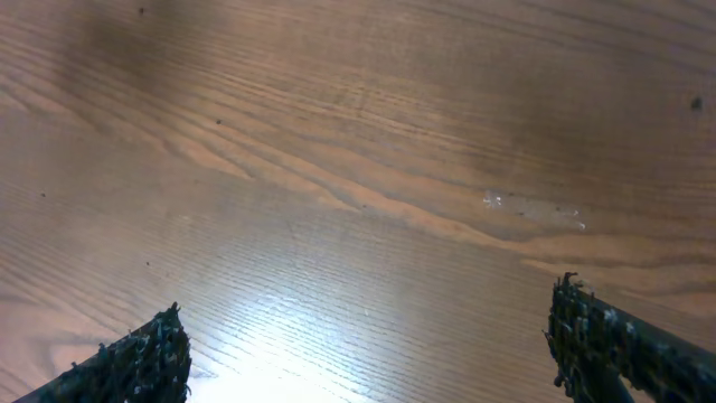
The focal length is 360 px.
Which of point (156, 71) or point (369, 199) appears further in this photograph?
point (156, 71)

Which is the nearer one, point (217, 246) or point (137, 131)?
point (217, 246)

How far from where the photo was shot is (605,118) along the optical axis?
303 mm

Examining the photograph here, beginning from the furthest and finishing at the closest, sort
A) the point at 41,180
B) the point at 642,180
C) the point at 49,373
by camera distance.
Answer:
the point at 41,180 → the point at 49,373 → the point at 642,180

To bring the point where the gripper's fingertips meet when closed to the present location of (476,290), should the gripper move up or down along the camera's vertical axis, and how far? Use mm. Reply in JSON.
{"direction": "down", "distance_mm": 42}

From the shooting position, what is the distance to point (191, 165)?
0.350 meters

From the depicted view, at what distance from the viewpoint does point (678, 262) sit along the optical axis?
285 mm

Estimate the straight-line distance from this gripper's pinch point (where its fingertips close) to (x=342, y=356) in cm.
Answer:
24.0

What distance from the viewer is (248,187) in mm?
340

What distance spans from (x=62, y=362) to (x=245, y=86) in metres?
0.320

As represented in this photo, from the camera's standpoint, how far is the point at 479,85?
1.051ft

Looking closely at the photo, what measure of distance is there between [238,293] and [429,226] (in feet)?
0.596

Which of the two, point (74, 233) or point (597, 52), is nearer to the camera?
point (597, 52)

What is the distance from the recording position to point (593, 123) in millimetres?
304

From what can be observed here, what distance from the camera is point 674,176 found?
29.2cm

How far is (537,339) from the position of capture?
11.56 inches

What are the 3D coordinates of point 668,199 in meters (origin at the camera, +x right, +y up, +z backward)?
(0.254, 0.000, -0.290)

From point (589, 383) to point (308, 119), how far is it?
0.989 ft

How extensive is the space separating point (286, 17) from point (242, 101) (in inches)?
3.66

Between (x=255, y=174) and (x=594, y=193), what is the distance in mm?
295

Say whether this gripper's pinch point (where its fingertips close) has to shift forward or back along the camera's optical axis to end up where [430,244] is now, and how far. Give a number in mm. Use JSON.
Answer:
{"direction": "forward", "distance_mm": 218}

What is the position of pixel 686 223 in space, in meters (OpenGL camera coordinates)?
(0.265, -0.019, -0.287)

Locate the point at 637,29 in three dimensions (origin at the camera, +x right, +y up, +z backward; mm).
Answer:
(241, 145, -307)

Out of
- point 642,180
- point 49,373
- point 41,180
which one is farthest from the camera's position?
point 41,180

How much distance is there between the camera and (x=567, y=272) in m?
0.295

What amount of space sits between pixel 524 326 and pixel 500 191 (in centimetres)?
11.2

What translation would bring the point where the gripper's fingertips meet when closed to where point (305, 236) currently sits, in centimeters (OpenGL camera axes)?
(-4.3, 0.1, -23.3)
